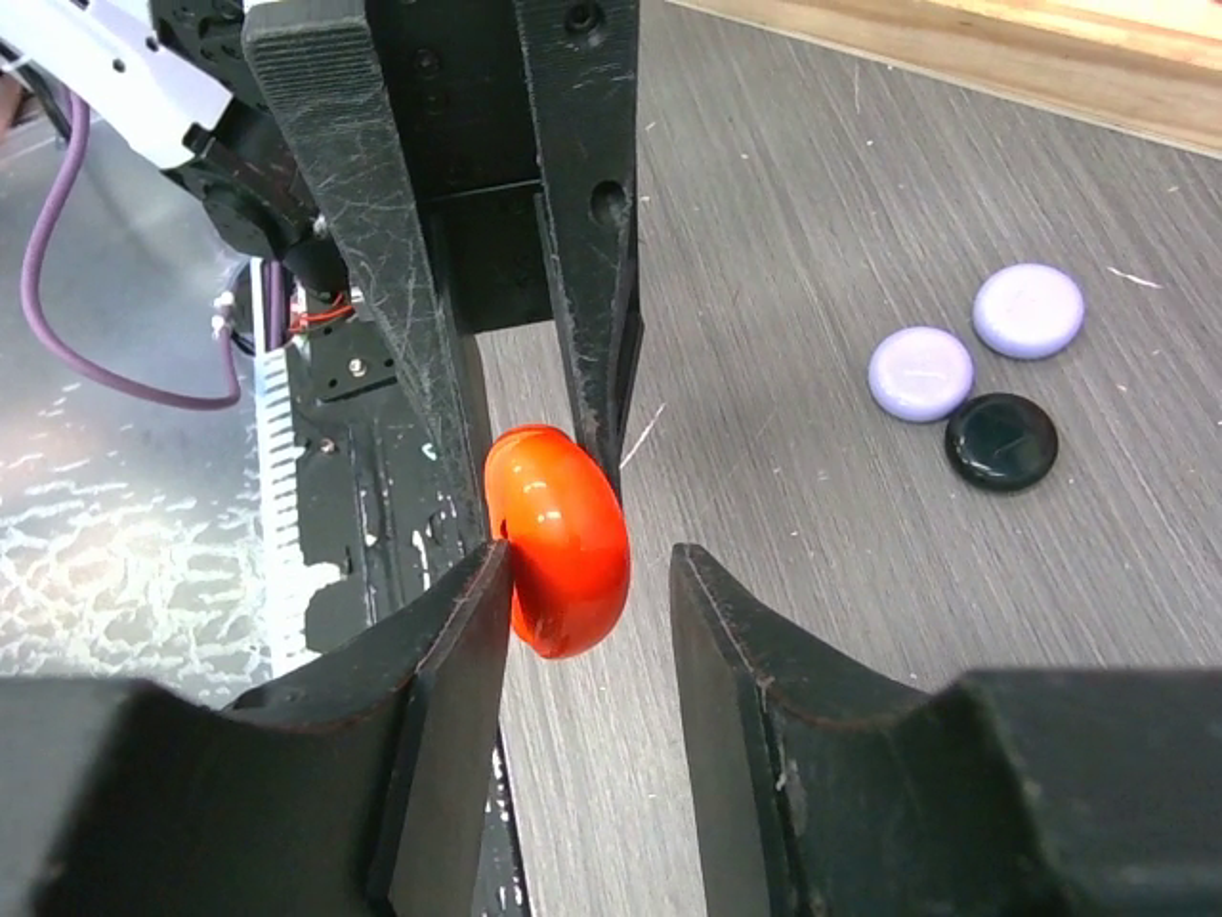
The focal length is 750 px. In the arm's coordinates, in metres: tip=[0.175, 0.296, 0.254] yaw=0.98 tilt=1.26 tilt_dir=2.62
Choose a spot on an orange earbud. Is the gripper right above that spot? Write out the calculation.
Orange earbud: at (554, 505)
Spot straight below the gripper: (589, 557)
Offset right in the image: about -0.004 m
Offset up in the image: about 0.007 m
Image right, in the arm's axes = (cos(yaw), sin(yaw)) = (cos(0.98), sin(0.98)) = (0.557, 0.830)
Image up, in the arm's axes = (-sin(yaw), cos(yaw)) = (-0.830, 0.557)
Move = offset right * image right + offset up * image up = -0.004 * (0.557, 0.830) + 0.007 * (-0.830, 0.557) = (-0.008, 0.001) m
New position = tip + move = (0.175, 0.296) + (-0.008, 0.001) = (0.167, 0.297) m
Length of the move = sqrt((-0.008)^2 + 0.001^2) = 0.008 m
Lined up (within 0.02 m)? 0.008 < 0.02, so yes
